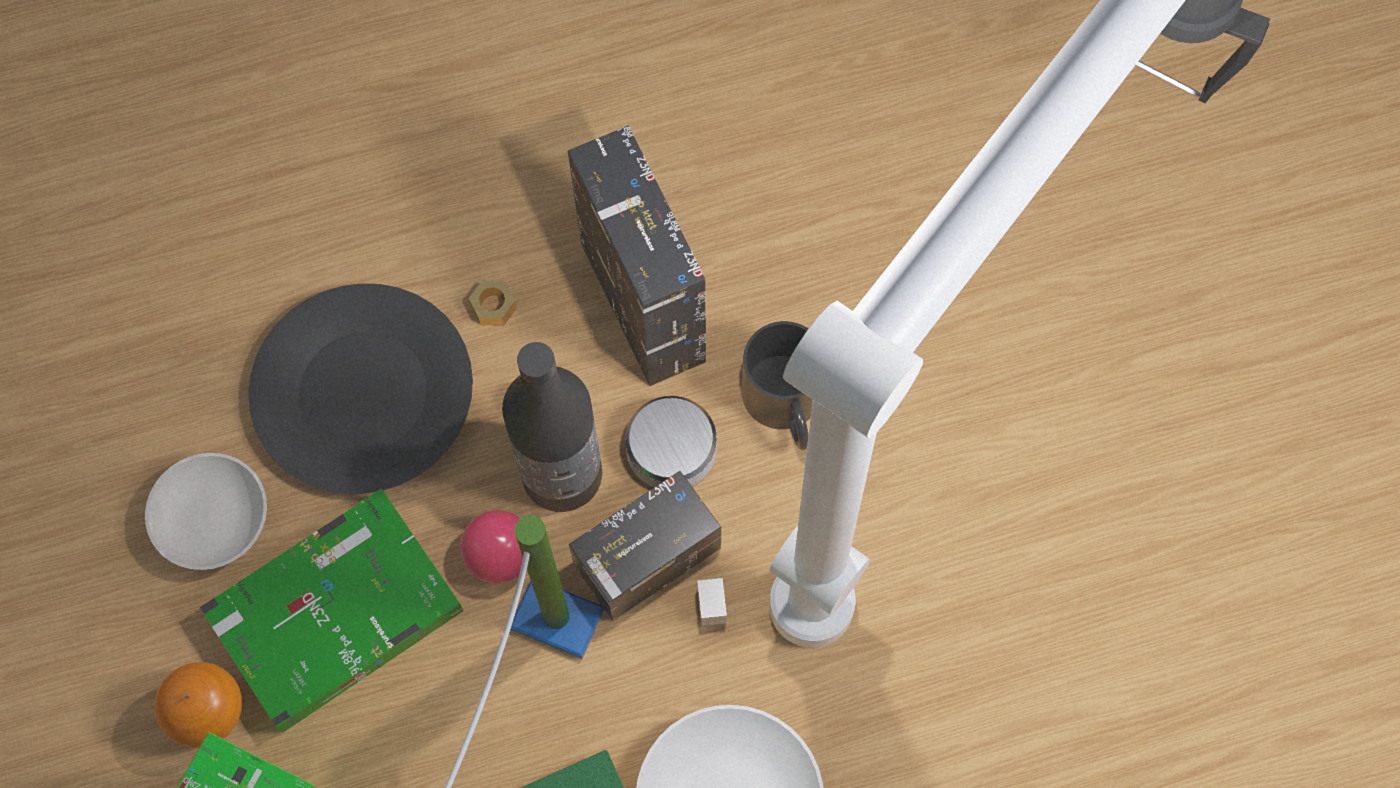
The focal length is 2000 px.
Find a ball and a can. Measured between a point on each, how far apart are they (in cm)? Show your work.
Ball: at (492, 547), depth ≈ 177.8 cm
Can: at (671, 440), depth ≈ 184.3 cm
Offset in the image plane ≈ 18.4 cm
Depth offset = 184.3 - 177.8 = 6.5 cm
Straight-line distance = sqrt(offset in the image plane^2 + depth offset^2) = sqrt(18.4^2 + 6.5^2) = 19.5 cm
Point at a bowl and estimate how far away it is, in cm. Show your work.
Pixel: (205, 511)
Opposite edges: (154, 545), (257, 476)
Size in pixels = sqrt((257 - 154)^2 + (545 - 476)^2) = 124 px
True size ≈ 11.1 cm
Depth = focal length * true size / size in pixels = 2000 * 11.1 / 124 = 179.0 cm
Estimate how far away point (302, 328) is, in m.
1.907
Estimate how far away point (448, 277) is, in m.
1.938
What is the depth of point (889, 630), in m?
1.818
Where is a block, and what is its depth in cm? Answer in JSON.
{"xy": [712, 602], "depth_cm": 179.5}
